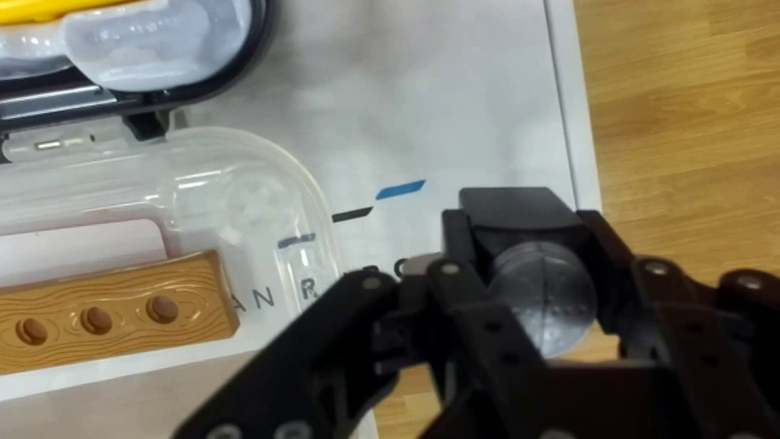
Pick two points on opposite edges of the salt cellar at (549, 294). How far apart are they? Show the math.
Actual size ≈ 3.0 cm
Edges: (509, 248), (584, 334)
Size in pixels = √((584 - 509)² + (334 - 248)²) = 114 px
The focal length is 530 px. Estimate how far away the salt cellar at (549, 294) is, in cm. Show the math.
Distance from the camera = focal length × actual size / size in pixels = 530 × 3.0 / 114 = 13.9 cm
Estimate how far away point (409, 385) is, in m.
0.366
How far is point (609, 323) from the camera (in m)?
0.143
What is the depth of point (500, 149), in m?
0.222
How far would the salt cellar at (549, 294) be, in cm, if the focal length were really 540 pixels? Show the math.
Distance from the camera = focal length × actual size / size in pixels = 540 × 3.0 / 114 = 14.2 cm
